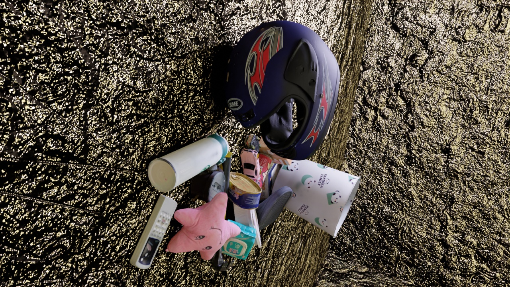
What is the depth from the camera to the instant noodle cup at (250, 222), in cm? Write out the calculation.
Opposite edges: (234, 203), (260, 247)
Physical span parallel to the image plane ~ 15.8 cm
Span in the image = sqrt((260 - 234)**2 + (247 - 203)**2) = 51 px
Focal length ~ 370 px
Distance from the camera = focal length * physical span / span in the image = 370 * 15.8 / 51 = 114.6 cm
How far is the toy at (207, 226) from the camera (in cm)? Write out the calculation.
Opposite edges: (166, 251), (234, 223)
Physical span parallel to the image plane ~ 17.2 cm
Span in the image = sqrt((234 - 166)**2 + (251 - 223)**2) = 74 px
Distance from the camera = focal length * physical span / span in the image = 370 * 17.2 / 74 = 86.0 cm
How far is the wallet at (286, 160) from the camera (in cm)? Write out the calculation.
Opposite edges: (287, 130), (287, 165)
Physical span parallel to the image plane ~ 12.8 cm
Span in the image = 165 - 130 = 35 px
Distance from the camera = focal length * physical span / span in the image = 370 * 12.8 / 35 = 135.3 cm
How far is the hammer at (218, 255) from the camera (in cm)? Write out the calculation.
Opposite edges: (226, 156), (228, 270)
Physical span parallel to the image plane ~ 30.1 cm
Span in the image = sqrt((228 - 226)**2 + (270 - 156)**2) = 114 px
Distance from the camera = focal length * physical span / span in the image = 370 * 30.1 / 114 = 97.7 cm
